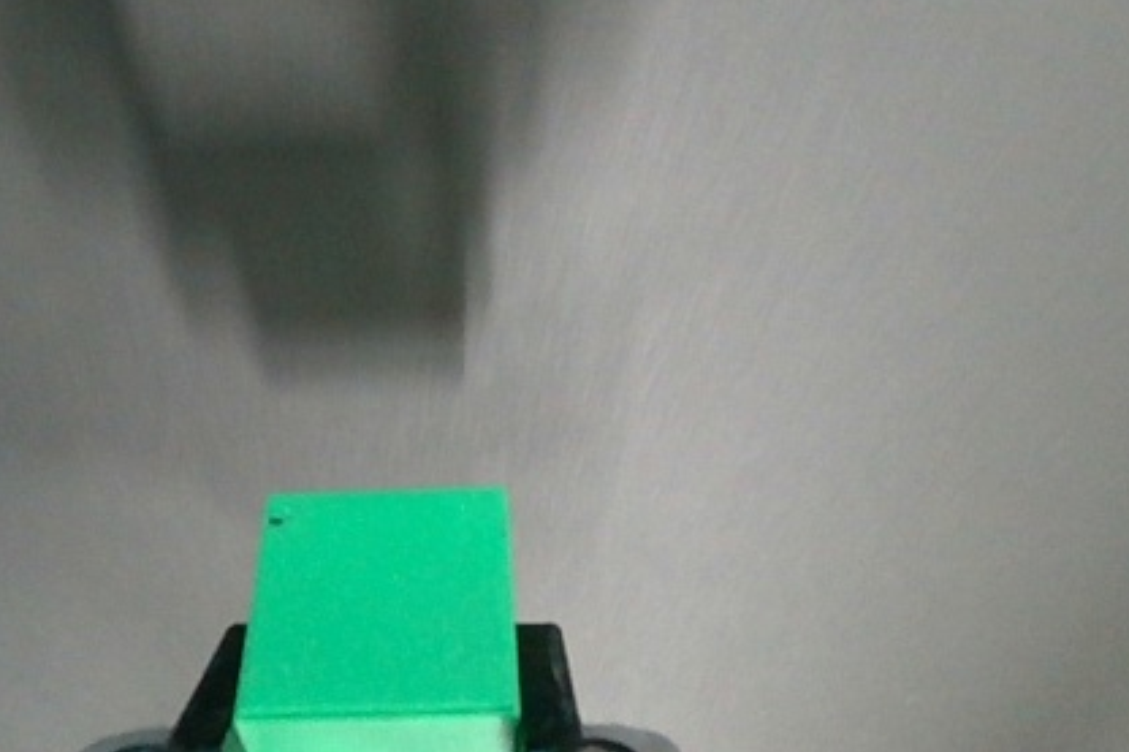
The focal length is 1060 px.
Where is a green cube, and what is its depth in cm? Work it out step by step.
Location: (378, 699)
Edges: (243, 667), (517, 658)
Size in the image = sqrt((517 - 243)^2 + (667 - 658)^2) = 274 px
Actual size ≈ 3.4 cm
Depth = focal length * actual size / size in the image = 1060 * 3.4 / 274 = 13.2 cm
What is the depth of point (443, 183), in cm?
16.0
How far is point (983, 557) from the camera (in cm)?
22.1
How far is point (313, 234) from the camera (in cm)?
16.6
